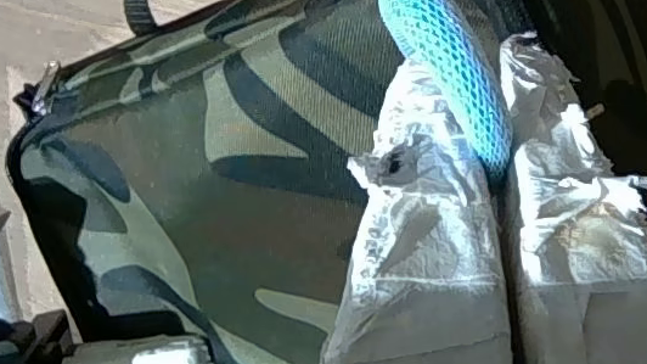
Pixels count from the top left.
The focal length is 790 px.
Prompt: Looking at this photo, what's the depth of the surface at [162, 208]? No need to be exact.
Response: Approx. 15 in

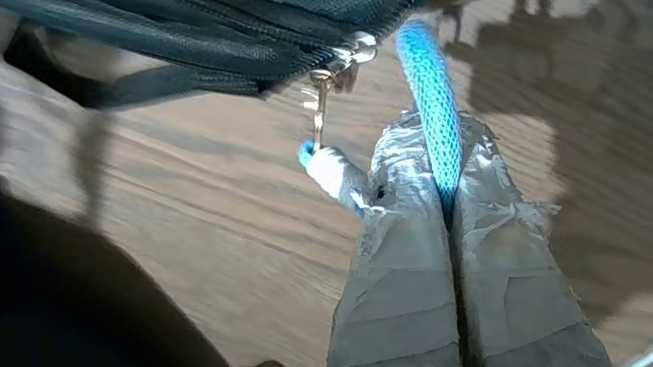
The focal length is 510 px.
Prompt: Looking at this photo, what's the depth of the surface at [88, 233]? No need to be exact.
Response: Approx. 20 in

